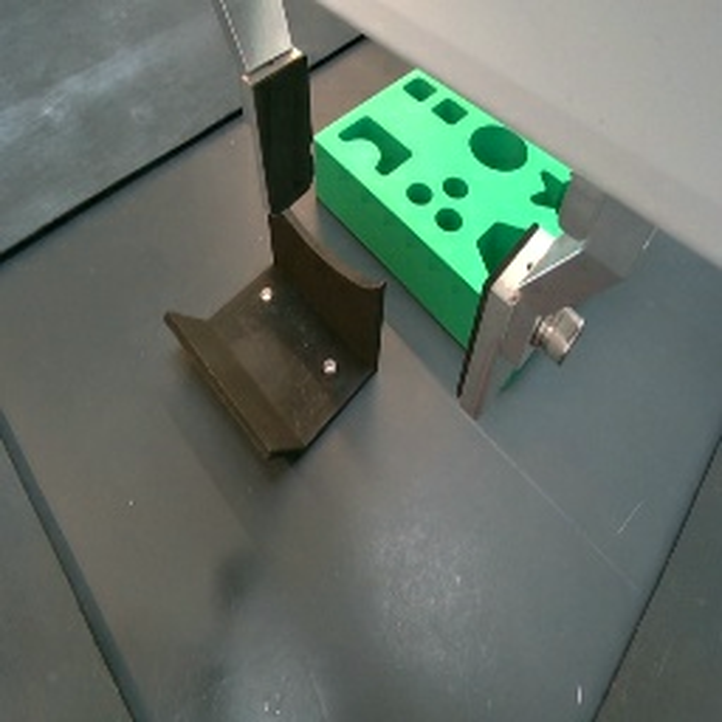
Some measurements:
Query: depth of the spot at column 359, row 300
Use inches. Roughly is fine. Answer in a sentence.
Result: The spot at column 359, row 300 sits 12 in from the camera.
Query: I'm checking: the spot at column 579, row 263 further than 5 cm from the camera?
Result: Yes
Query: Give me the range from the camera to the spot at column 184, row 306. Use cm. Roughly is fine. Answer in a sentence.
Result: The depth of the spot at column 184, row 306 is 37 cm.
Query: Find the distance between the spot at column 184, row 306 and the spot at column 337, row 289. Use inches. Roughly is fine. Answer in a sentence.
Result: The distance separating the spot at column 184, row 306 and the spot at column 337, row 289 is roughly 5 in.
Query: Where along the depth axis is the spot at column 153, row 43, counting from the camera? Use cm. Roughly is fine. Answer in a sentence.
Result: The estimated depth of the spot at column 153, row 43 from the camera is 44 cm.
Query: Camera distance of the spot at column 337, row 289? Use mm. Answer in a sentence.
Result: From the viewpoint of this photo, the spot at column 337, row 289 is 323 mm away.
